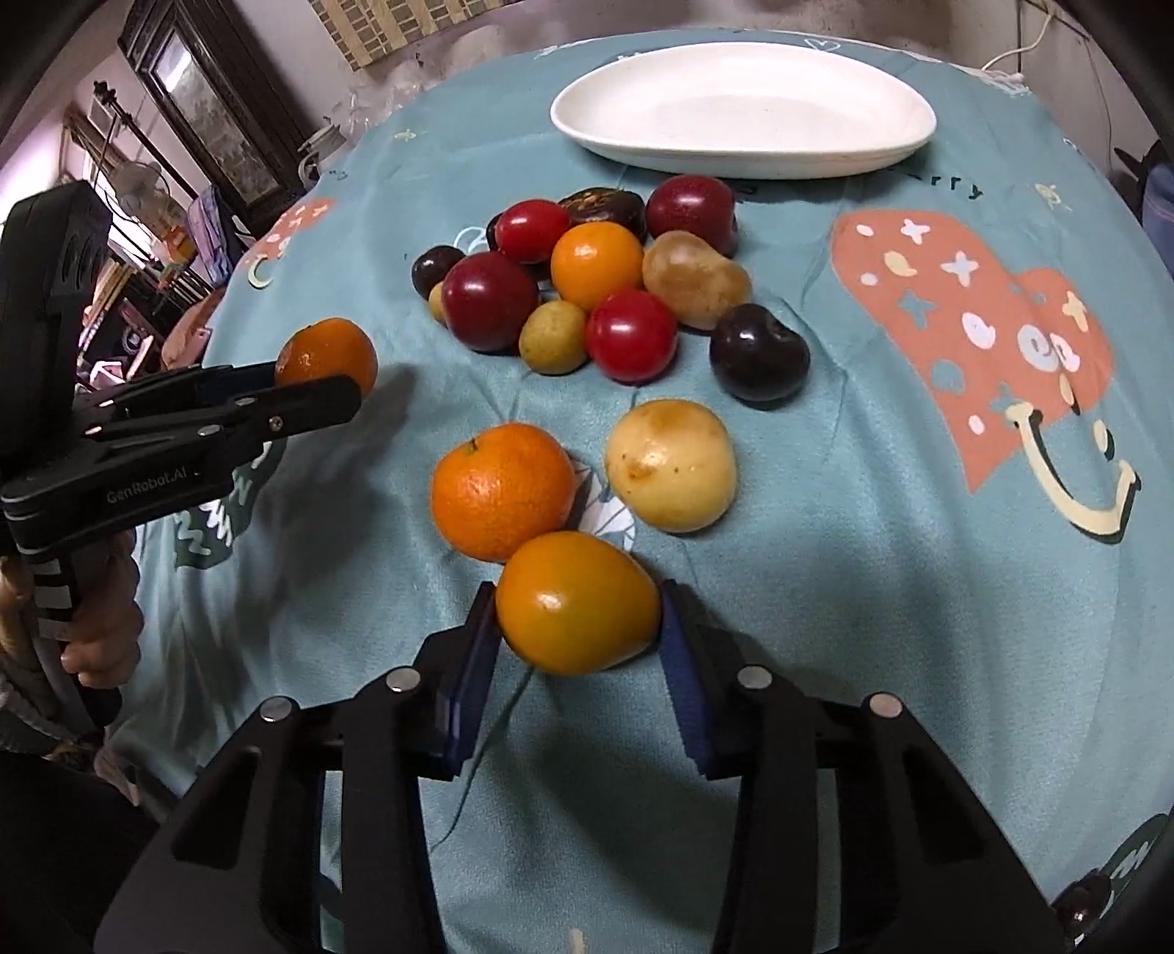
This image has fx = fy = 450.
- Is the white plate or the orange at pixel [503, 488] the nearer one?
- the orange
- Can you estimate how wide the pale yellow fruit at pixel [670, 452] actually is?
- about 1.4 in
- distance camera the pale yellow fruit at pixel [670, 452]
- about 4.3 in
